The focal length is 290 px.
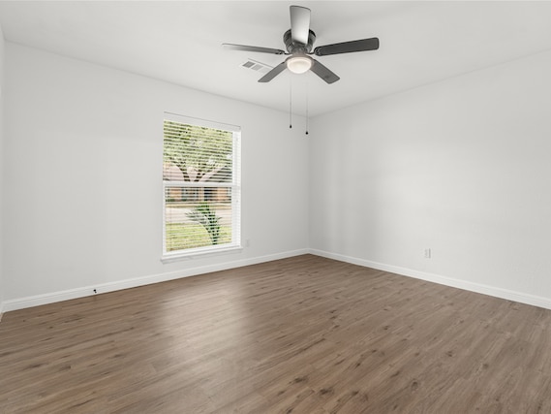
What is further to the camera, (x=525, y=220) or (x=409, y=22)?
(x=525, y=220)

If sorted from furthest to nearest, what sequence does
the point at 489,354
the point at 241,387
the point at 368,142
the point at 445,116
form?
the point at 368,142 > the point at 445,116 > the point at 489,354 > the point at 241,387

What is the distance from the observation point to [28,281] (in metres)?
3.08

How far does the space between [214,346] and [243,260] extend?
259cm

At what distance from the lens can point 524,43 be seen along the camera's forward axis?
2.92 metres

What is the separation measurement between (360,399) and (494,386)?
90 cm

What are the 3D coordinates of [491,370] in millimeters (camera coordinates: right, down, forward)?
(1501, 1137, 1983)

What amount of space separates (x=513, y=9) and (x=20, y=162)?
486 cm

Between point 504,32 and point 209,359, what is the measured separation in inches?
155

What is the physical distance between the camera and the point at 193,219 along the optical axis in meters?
4.40

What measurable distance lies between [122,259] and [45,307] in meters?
0.87

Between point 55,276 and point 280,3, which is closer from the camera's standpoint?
point 280,3

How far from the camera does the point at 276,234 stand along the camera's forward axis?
536 cm

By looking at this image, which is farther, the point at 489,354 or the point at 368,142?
the point at 368,142

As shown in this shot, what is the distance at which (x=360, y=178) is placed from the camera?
4.97m

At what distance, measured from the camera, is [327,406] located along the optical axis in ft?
5.35

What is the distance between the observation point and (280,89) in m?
4.28

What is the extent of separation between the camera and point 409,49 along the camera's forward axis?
10.1 feet

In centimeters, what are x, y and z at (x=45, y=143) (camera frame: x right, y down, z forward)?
(-250, -68, 316)

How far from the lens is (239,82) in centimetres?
401

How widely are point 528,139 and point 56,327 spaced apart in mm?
5201

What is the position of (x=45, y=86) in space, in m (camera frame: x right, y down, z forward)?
(-2.50, -1.30, 3.16)

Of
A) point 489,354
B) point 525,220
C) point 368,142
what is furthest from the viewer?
point 368,142
